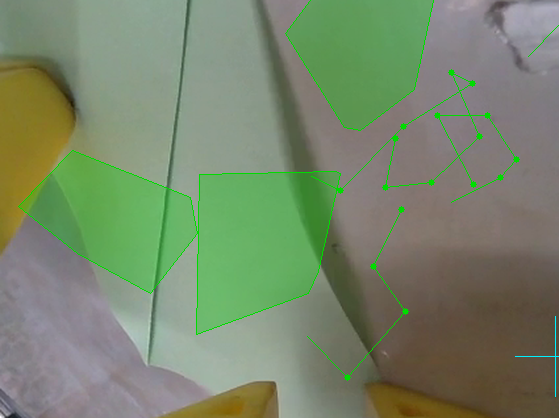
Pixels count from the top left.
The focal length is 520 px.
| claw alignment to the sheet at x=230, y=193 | left by 0.7 inches, up by 1.4 inches |
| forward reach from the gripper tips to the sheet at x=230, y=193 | 0.7 inches |
